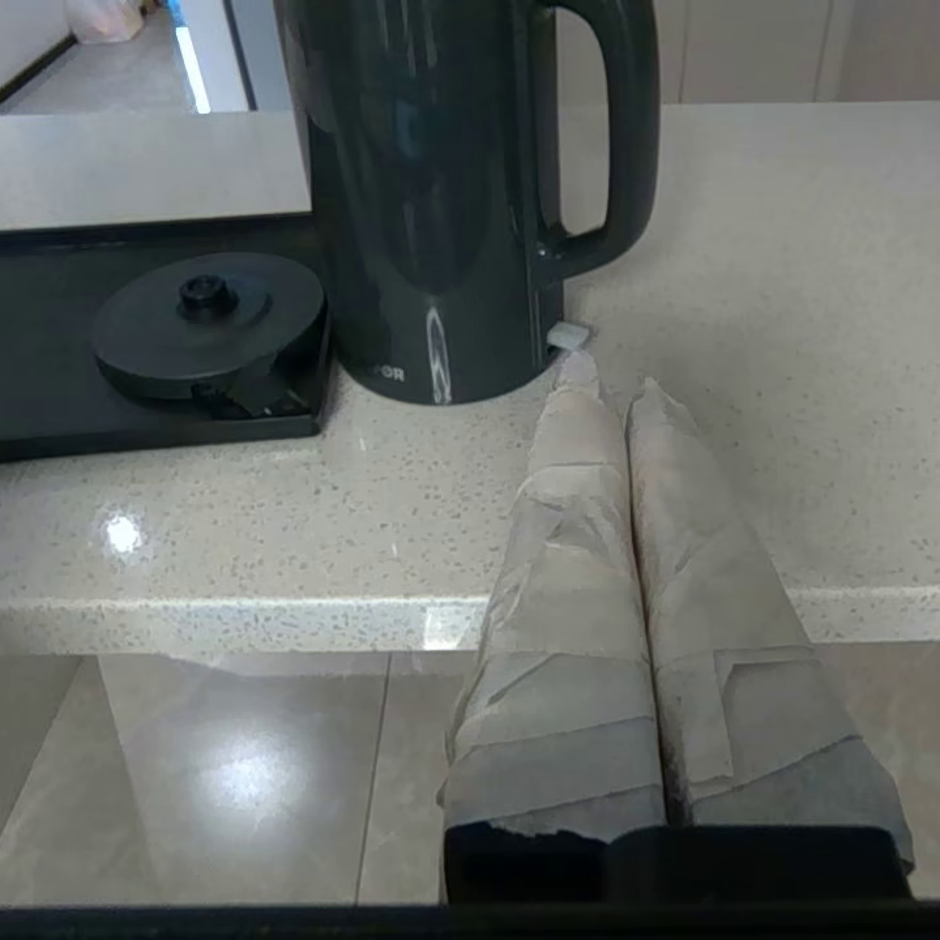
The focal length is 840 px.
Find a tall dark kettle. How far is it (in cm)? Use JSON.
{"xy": [421, 73], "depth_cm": 35.2}
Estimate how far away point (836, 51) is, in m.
1.734
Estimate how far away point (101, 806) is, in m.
1.214
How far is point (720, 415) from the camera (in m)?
0.461
